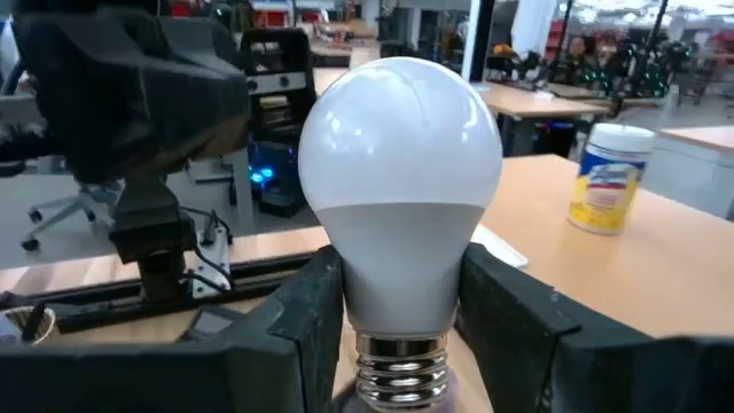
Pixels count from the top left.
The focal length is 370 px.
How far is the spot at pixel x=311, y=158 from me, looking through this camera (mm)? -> It's about 93 millimeters away.
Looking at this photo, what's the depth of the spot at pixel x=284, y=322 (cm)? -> Looks like 6.3 centimeters.
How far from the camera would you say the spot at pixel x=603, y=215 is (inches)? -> That's 29.3 inches.
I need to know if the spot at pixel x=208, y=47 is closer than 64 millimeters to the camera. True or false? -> False.
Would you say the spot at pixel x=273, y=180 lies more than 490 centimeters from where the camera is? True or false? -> False.
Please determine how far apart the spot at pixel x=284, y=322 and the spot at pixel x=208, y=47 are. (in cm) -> Estimated: 13.3 centimeters.
